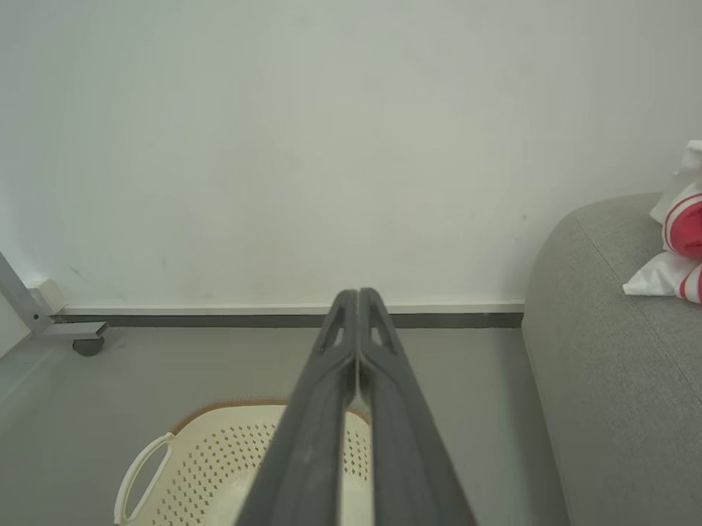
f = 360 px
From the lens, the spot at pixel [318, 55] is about 0.536 m away.
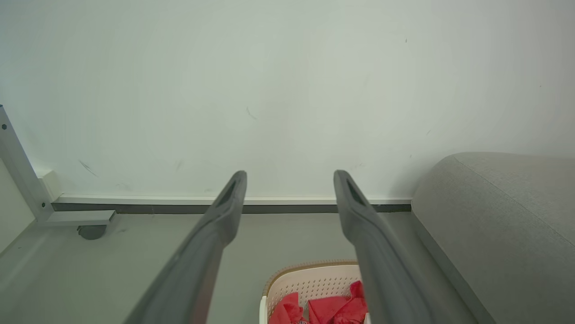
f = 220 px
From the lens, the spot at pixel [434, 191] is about 0.622 m away.
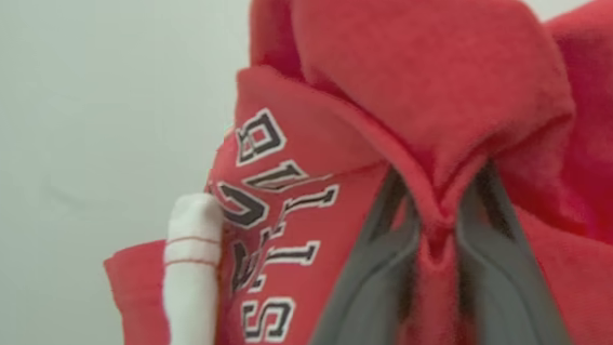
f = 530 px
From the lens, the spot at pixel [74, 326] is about 0.618 m away.
